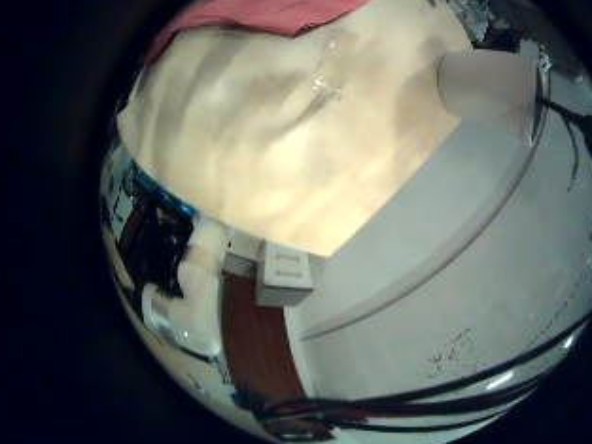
> I want to know how far the surface at (258, 256) is from the camera.
[a] 300.5 centimeters [b] 163.4 centimeters
[b] 163.4 centimeters
> What's the spatial distance between the surface at (286, 220) and the surface at (422, 99)?
[a] 40.7 centimeters [b] 19.3 centimeters
[a] 40.7 centimeters
> please estimate depth for the surface at (290, 138)
[a] 31.3 centimeters [b] 22.3 centimeters
[b] 22.3 centimeters
